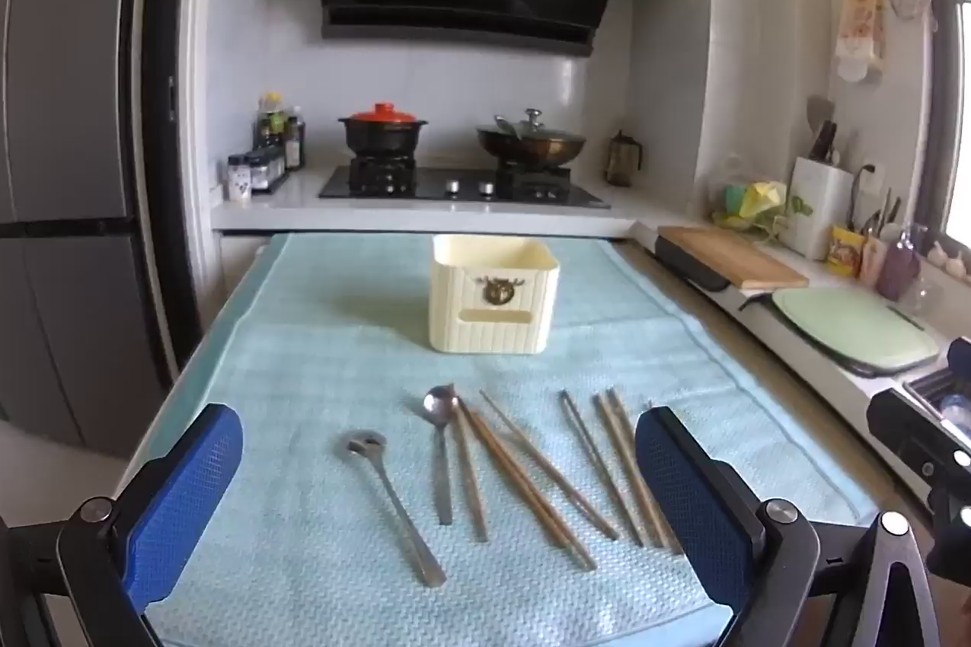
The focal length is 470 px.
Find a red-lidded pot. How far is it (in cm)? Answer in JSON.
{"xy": [382, 130], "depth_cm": 120.9}
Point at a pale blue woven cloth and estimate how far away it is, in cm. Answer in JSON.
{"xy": [297, 597], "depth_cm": 28.2}
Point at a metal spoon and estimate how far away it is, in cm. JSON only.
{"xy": [365, 443], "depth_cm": 45.6}
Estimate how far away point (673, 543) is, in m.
0.329
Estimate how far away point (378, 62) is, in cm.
144.7
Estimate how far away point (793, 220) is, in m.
0.976
